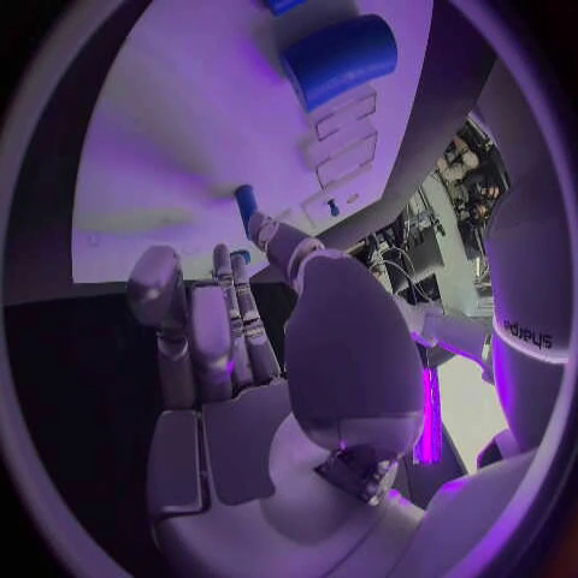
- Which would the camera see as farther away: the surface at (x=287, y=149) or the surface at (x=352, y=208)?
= surface at (x=352, y=208)
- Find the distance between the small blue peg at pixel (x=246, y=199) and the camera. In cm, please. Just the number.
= 13.0
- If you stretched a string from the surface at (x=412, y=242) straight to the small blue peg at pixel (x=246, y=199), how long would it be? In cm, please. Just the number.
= 166.1
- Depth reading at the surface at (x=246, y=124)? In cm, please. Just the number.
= 8.9
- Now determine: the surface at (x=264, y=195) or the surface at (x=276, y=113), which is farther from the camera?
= surface at (x=264, y=195)
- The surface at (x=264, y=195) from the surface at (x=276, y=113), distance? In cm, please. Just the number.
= 8.3
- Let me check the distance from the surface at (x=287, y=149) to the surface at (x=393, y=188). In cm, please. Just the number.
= 30.7
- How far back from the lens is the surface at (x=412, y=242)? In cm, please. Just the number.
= 121.5
